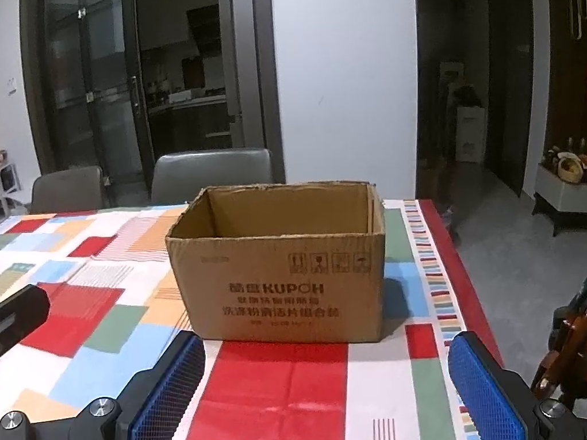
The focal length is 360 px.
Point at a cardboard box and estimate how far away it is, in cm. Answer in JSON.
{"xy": [265, 262], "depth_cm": 35.8}
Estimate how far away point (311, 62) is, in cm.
136.2
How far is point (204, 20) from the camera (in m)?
3.073
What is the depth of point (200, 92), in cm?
343.4
